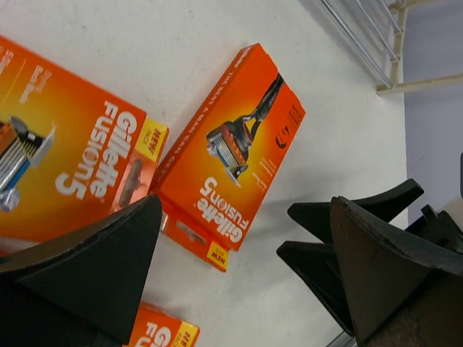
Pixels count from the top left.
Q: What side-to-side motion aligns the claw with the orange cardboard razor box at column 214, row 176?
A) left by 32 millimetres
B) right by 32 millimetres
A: A
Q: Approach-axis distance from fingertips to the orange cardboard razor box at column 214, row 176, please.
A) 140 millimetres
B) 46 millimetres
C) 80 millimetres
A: C
